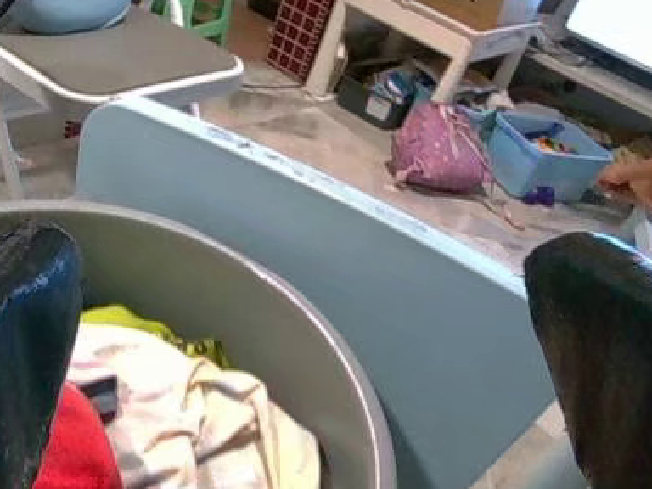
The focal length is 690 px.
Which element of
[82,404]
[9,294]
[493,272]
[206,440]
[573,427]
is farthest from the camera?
[493,272]

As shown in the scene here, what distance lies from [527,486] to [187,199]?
2.849 ft

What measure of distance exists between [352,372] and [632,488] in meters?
0.36

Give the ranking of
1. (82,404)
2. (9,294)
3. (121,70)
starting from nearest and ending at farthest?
(9,294), (82,404), (121,70)

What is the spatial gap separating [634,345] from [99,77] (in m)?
1.06

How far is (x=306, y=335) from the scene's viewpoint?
463mm

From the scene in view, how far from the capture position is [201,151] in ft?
1.63

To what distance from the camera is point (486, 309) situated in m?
0.47

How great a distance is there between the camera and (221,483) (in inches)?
14.62

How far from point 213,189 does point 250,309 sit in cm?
9.4

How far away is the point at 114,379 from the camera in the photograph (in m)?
0.37

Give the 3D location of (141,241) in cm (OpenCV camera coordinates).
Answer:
(-13.6, -0.2, 49.1)

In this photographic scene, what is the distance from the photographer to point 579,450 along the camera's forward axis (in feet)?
0.32

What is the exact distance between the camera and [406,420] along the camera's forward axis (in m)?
0.52

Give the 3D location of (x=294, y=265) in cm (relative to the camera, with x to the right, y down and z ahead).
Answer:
(-2.4, 1.5, 50.3)

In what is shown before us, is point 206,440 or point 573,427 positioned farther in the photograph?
point 206,440

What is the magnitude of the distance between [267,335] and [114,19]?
0.94 meters

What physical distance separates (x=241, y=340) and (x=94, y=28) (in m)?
0.90

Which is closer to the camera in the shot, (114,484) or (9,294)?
(9,294)

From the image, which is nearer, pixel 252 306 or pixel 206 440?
pixel 206 440

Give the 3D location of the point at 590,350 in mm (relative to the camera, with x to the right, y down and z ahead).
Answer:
(33, 13, 90)

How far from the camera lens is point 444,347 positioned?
0.49 meters

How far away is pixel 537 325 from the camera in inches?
4.20
